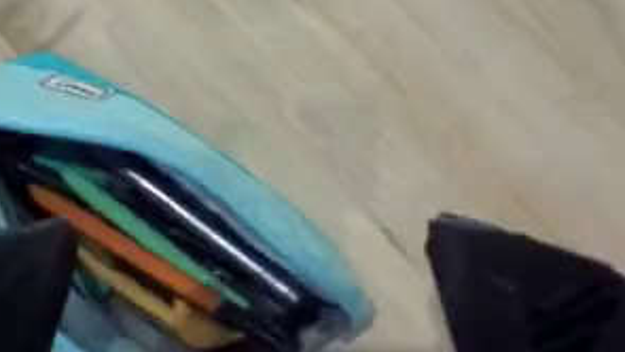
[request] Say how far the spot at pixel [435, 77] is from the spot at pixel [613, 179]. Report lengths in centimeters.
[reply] 10.7 centimeters
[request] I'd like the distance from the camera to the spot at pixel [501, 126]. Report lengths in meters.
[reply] 0.430 meters
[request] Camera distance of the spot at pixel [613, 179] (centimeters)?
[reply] 42.4 centimeters
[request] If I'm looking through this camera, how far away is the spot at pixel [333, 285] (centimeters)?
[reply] 34.5 centimeters
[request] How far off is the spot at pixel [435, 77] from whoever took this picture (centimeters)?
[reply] 43.5 centimeters
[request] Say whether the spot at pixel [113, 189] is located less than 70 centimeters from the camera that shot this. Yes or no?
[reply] yes
